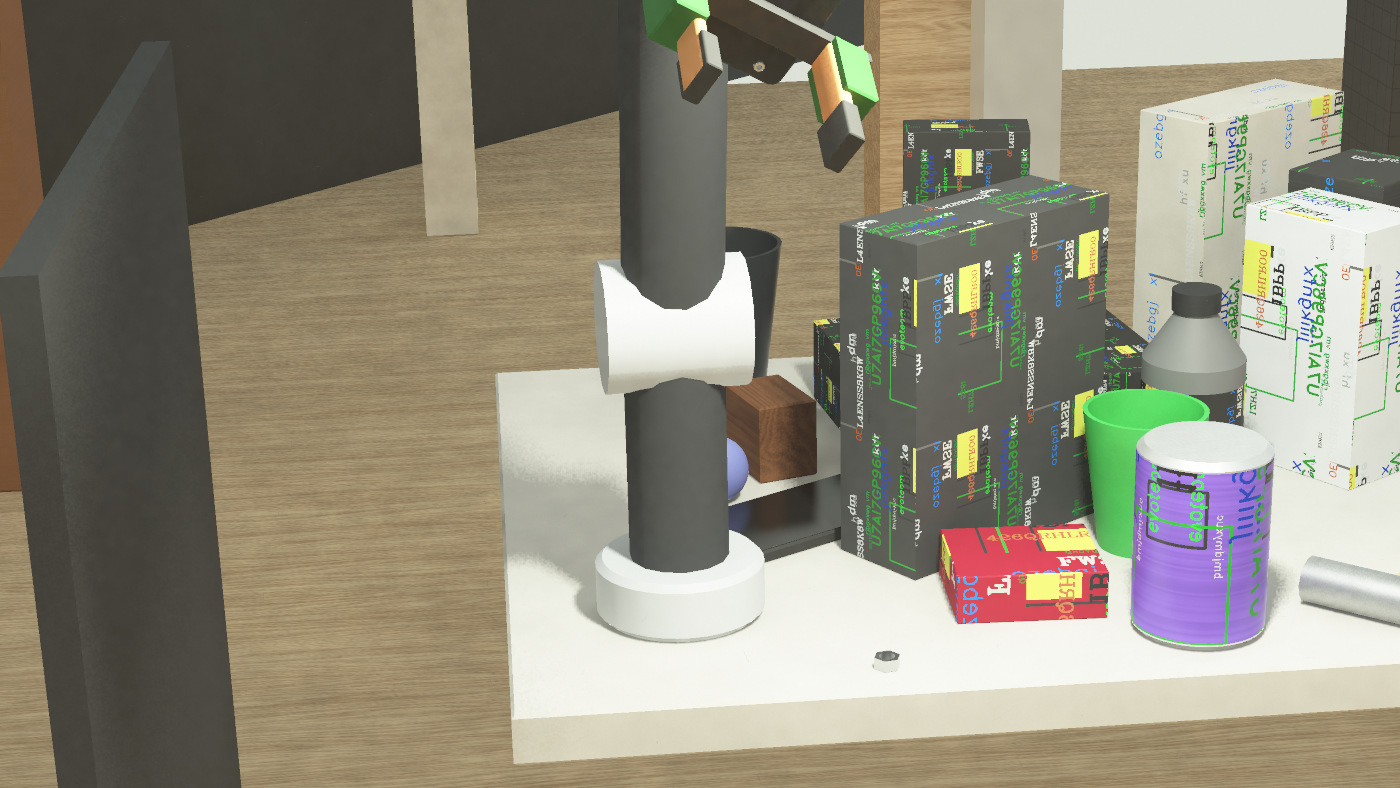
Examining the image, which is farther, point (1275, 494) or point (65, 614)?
point (1275, 494)

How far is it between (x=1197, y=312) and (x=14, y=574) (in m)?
2.185

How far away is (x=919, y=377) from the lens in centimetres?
141.6

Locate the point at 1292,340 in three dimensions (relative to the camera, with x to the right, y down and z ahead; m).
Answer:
(0.378, -0.034, 1.584)

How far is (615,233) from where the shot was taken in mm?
4828

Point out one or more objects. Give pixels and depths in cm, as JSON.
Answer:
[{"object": "can", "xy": [1201, 534], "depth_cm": 133.2}]

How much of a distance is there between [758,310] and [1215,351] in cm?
35.6

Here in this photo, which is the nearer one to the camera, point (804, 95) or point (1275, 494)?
point (1275, 494)

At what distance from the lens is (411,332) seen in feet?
13.968

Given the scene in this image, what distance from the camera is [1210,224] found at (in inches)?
67.37

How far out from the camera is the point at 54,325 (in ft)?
4.032

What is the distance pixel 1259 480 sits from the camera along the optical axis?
4.364 ft

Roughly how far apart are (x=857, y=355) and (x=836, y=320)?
297 millimetres

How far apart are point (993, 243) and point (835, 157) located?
43.8 cm

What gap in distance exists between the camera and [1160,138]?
1721 millimetres

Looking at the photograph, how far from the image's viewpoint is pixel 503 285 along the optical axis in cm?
451.1

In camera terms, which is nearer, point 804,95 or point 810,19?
point 810,19

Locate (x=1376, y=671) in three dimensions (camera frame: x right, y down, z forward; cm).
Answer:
(36.6, 15.0, 134.2)
